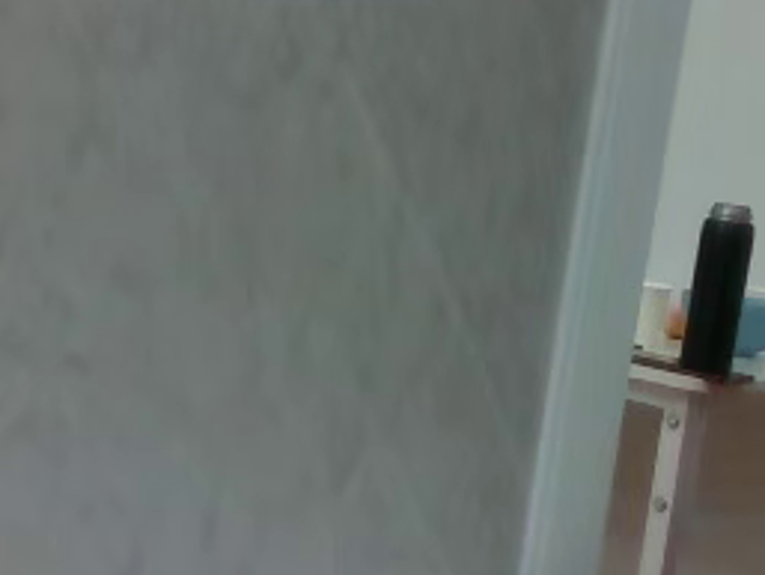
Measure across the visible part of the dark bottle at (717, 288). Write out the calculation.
Physical size ≈ 19.8 cm
Edge pixels: (702, 371), (733, 204)
Size in the image = √((733 - 702)² + (371 - 204)²) = 170 px
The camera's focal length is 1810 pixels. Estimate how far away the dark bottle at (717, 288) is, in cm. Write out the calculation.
Distance from the camera = focal length · physical size / size in the image = 1810 · 19.8 / 170 = 210.8 cm
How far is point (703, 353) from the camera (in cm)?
211.7
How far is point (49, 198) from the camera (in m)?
0.719
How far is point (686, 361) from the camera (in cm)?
212.6
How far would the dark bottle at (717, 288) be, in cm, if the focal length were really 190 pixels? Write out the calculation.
Distance from the camera = focal length · physical size / size in the image = 190 · 19.8 / 170 = 22.1 cm
